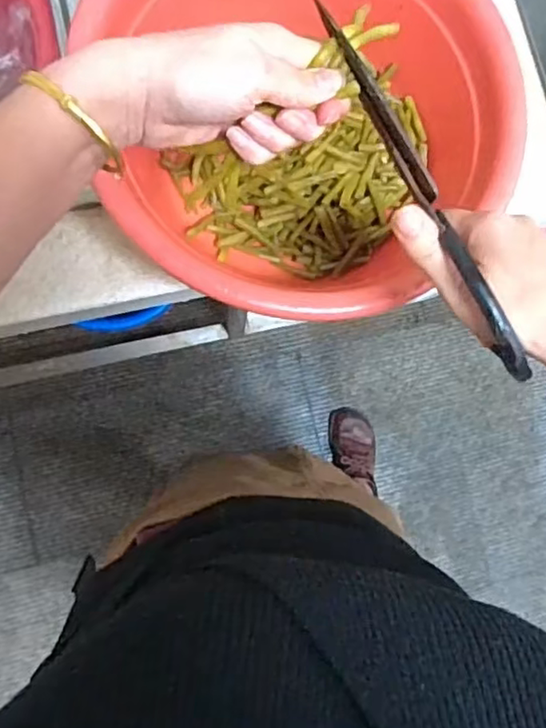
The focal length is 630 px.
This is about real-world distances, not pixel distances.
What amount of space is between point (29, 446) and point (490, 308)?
118.2 cm

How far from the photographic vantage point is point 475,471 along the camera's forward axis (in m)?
1.399

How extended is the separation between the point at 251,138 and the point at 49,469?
1116 mm

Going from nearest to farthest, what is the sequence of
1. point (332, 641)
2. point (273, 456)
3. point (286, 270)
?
point (332, 641) < point (286, 270) < point (273, 456)

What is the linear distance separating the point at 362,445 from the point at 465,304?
104.5 cm

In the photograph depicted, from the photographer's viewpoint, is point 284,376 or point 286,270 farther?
point 284,376

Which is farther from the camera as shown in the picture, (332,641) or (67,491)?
(67,491)

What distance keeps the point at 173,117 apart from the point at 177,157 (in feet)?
0.837

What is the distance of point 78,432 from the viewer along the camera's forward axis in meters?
1.321

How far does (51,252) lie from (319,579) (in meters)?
0.409

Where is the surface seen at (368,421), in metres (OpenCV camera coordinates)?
(0.211, 0.125, 1.364)

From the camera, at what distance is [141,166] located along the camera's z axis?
522 mm

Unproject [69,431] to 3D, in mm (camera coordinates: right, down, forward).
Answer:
(-404, 133, 1318)

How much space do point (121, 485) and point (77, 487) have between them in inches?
3.32

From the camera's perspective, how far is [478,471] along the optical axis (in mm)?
1399

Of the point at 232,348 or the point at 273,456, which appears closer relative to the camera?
the point at 273,456

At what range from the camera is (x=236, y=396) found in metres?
1.355

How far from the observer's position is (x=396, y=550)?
0.408 meters

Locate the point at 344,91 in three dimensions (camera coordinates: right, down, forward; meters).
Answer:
(0.039, -0.147, 0.331)

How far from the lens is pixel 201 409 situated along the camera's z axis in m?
1.361

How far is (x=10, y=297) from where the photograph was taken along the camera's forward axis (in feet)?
1.774

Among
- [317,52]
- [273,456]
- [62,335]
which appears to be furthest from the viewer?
[62,335]

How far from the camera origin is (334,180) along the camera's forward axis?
21.01 inches
